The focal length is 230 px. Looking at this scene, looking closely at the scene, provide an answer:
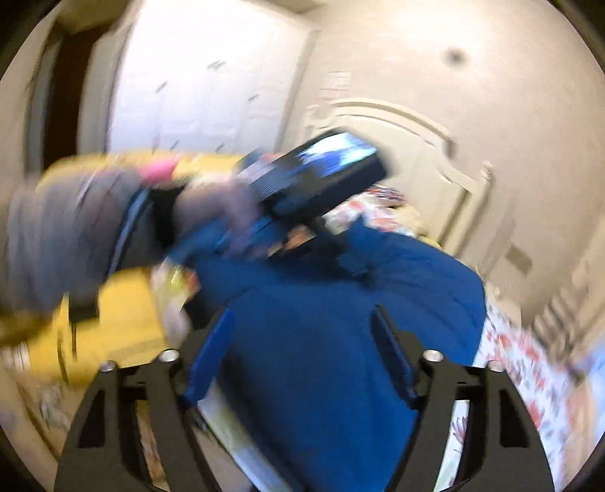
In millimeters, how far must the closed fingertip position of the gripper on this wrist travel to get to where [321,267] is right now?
102

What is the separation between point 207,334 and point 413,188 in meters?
1.441

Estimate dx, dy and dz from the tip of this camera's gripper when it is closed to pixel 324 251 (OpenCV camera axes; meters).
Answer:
(0.019, -0.035, 0.096)

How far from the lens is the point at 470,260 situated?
1076mm

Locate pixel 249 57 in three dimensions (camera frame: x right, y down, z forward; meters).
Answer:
(-0.493, -1.735, 1.530)

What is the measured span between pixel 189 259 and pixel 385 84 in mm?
1746

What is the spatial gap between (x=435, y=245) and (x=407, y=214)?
0.235 meters

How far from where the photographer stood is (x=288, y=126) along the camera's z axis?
84.76 inches

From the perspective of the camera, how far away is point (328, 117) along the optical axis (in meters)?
1.690

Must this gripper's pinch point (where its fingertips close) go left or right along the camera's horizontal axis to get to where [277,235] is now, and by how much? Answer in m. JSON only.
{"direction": "left", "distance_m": 0.025}

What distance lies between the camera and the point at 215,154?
4.944ft

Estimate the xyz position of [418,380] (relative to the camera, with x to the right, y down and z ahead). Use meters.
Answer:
(0.038, 0.043, 0.062)

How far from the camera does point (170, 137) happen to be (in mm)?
1630

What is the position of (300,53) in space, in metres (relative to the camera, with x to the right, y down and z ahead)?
(-0.033, -1.967, 1.715)

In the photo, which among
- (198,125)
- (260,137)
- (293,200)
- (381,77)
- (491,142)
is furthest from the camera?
(260,137)

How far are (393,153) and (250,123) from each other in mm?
1397

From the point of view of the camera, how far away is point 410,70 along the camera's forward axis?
3.606 ft

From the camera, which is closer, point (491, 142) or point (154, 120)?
point (491, 142)

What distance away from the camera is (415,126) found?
1160 mm

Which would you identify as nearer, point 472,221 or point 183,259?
point 183,259

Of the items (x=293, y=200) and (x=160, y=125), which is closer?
(x=293, y=200)

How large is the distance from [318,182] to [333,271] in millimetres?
86

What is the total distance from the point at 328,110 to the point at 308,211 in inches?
74.13

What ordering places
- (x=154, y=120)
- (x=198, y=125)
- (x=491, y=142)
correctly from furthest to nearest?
(x=198, y=125)
(x=154, y=120)
(x=491, y=142)

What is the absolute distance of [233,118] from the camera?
1.851 meters

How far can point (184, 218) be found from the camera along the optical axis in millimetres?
199

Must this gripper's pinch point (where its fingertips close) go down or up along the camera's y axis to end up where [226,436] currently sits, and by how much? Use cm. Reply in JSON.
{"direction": "down", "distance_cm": 17.4}
